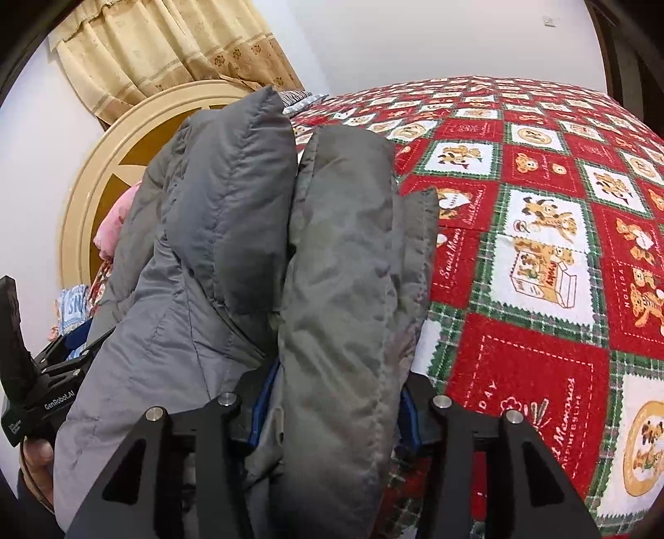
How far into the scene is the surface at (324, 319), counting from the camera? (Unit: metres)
0.086 metres.
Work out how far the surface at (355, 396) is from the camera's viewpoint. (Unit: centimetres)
7.4 centimetres.
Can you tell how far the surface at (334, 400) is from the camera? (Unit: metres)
0.074 metres.
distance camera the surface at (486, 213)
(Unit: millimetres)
159 millimetres.
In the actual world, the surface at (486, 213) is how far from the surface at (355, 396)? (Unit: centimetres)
16.1 centimetres.
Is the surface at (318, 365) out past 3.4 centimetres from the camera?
Yes.
